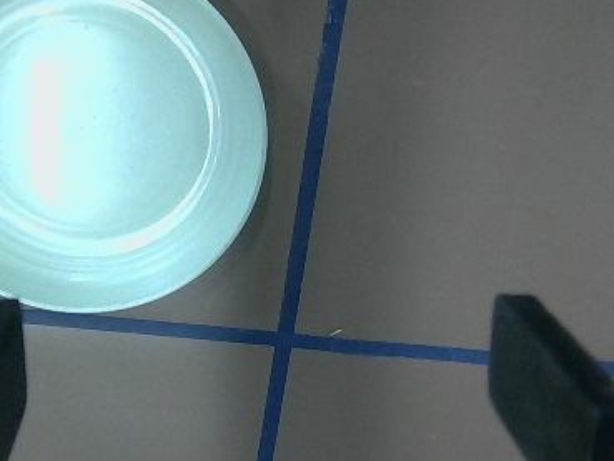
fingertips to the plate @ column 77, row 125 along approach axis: 25.9 centimetres
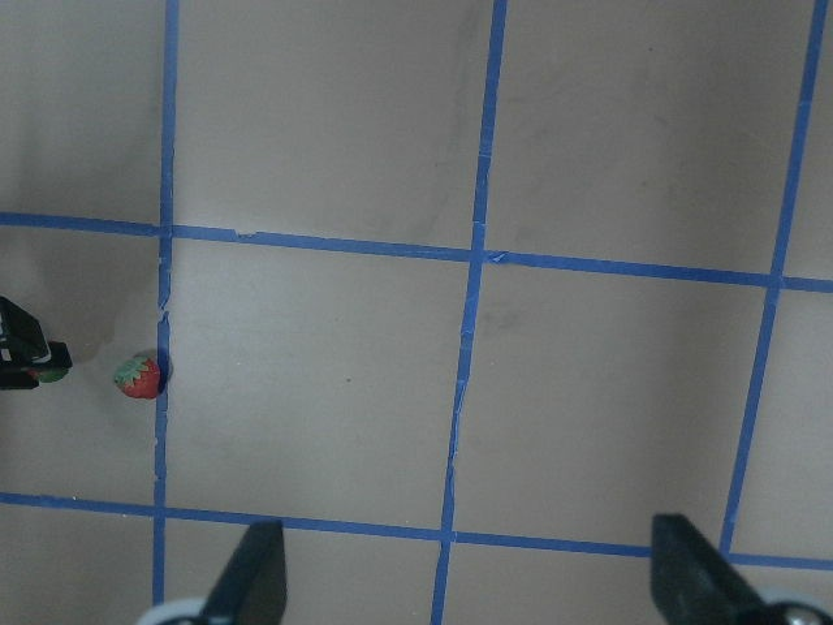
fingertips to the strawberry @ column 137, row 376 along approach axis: 30.0 centimetres
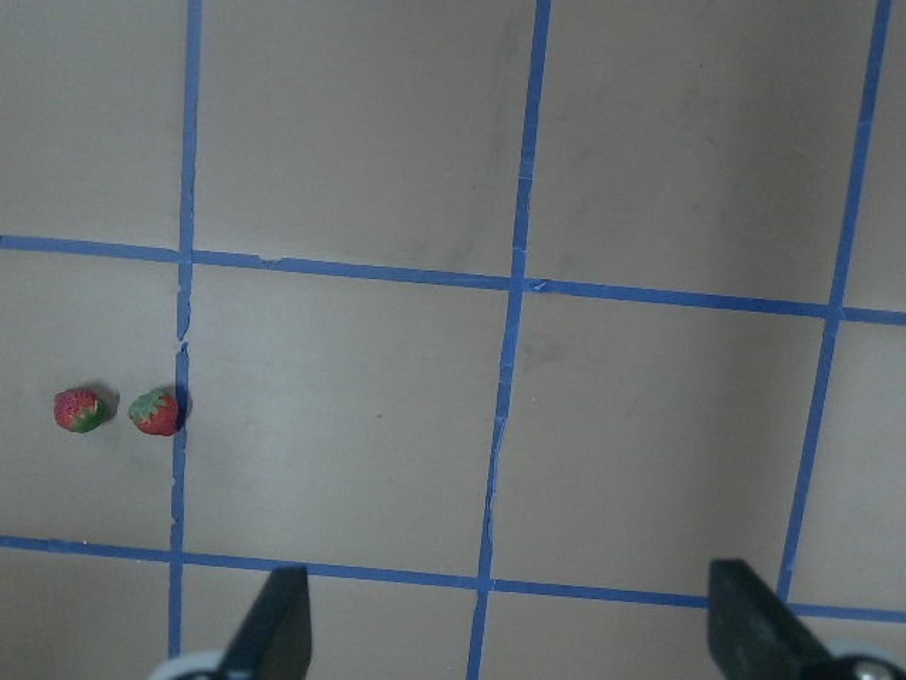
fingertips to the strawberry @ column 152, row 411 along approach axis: 30.9 centimetres
